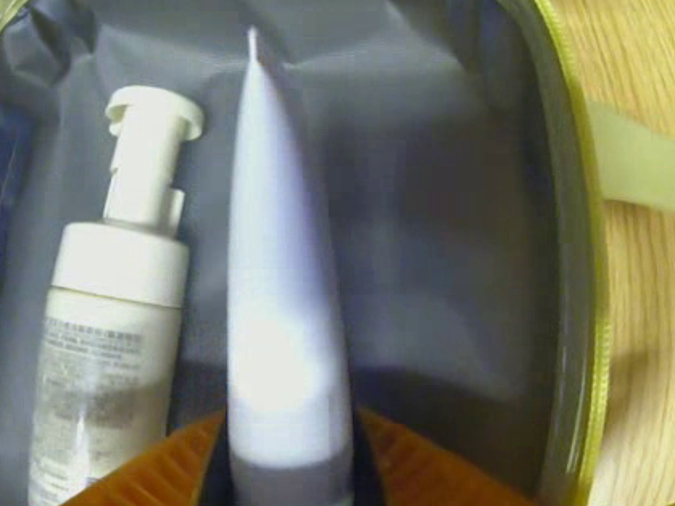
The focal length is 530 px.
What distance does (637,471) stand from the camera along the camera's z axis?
0.452 ft

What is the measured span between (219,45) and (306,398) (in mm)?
146

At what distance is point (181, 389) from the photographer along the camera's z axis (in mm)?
168

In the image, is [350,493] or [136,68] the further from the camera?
[136,68]

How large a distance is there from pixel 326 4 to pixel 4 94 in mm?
130

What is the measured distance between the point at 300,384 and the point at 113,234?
3.19 inches

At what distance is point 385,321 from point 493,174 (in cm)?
6.1

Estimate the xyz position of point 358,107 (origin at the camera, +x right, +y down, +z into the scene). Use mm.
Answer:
(8, -55, 167)

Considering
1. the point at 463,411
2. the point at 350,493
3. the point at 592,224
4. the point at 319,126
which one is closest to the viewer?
the point at 592,224

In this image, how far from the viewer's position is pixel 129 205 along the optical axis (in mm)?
159

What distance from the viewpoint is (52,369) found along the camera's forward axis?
0.468 ft

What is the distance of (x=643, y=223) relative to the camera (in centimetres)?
15.0

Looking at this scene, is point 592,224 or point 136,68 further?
point 136,68

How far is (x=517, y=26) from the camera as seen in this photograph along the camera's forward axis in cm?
11.7

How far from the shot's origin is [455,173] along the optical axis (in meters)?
0.158

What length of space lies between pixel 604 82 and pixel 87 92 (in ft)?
0.674

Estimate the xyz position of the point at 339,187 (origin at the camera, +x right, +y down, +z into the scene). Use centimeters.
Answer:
(0.1, -2.4, 16.5)

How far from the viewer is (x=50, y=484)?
0.135 m

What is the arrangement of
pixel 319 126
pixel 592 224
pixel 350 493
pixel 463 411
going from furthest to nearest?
pixel 319 126 → pixel 463 411 → pixel 350 493 → pixel 592 224

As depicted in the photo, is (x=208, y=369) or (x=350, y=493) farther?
(x=208, y=369)

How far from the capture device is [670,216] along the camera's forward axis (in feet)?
0.487

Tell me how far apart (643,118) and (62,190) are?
8.88 inches

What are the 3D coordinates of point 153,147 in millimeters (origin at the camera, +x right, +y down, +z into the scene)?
(-61, -39, 162)
